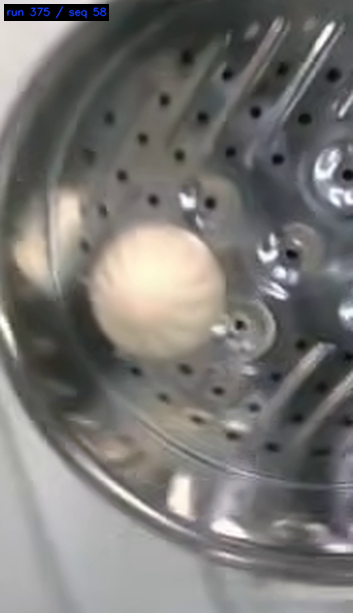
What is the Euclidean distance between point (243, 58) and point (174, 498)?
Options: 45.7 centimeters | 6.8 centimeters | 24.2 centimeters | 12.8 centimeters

24.2 centimeters

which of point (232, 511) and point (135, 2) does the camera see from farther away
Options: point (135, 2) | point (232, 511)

point (232, 511)

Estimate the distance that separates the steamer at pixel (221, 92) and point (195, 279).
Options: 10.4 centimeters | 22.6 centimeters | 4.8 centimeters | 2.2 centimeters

10.4 centimeters

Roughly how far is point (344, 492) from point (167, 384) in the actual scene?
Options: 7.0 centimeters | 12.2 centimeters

12.2 centimeters

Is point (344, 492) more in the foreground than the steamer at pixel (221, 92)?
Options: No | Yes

No

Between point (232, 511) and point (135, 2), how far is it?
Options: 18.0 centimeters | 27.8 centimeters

27.8 centimeters

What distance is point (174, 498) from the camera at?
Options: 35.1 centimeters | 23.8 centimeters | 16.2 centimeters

35.1 centimeters

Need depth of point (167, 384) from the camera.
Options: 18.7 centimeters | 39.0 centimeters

39.0 centimeters

